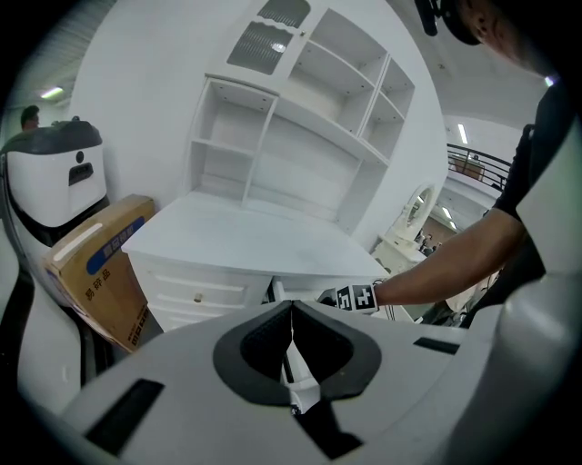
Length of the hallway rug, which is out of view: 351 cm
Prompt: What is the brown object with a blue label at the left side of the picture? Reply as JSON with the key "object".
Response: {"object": "cardboard box"}

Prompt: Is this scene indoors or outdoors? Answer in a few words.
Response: Indoors, in a large room

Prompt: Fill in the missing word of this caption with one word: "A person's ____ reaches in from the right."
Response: Arm

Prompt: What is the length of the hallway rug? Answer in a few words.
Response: 351 cm

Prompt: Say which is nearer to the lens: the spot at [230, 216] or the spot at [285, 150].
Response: The nearer one is the spot at [230, 216].

